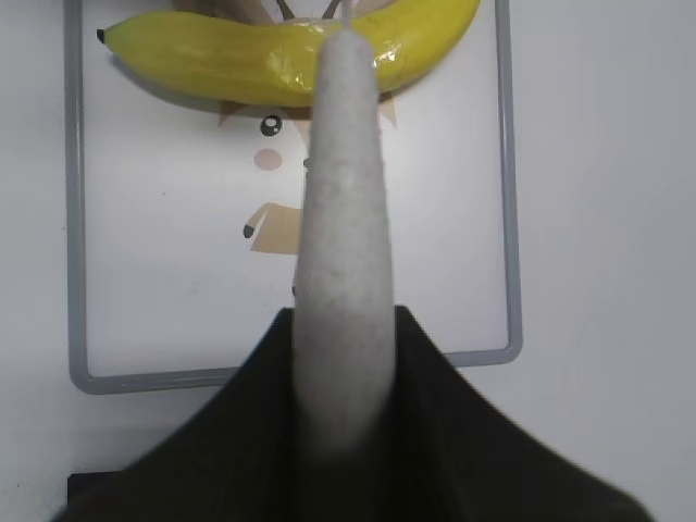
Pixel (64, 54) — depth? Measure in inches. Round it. 10in
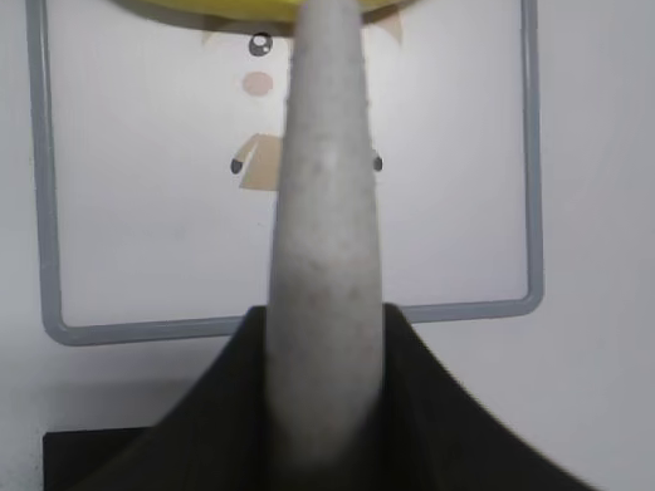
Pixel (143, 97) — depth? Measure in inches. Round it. 10in
